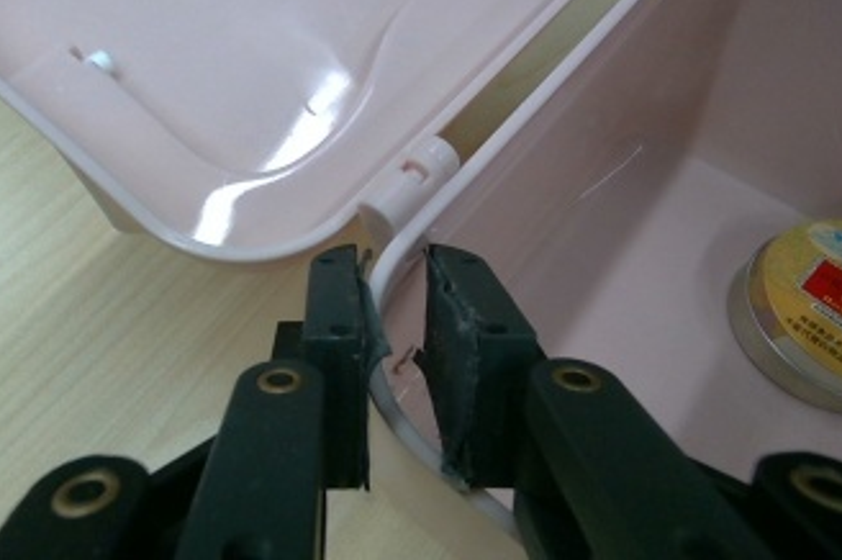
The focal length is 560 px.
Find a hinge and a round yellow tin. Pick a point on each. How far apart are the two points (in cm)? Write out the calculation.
Hinge: at (414, 175), depth ≈ 9.9 cm
Round yellow tin: at (825, 312), depth ≈ 19.4 cm
Gap across the image ≈ 16.0 cm
Depth gap = 19.4 − 9.9 = 9.5 cm
Straight-line distance = √(gap across the image² + depth gap²) = √(16.0² + 9.5²) = 18.6 cm
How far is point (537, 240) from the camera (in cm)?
23.1
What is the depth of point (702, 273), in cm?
23.0
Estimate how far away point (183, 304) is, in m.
0.231
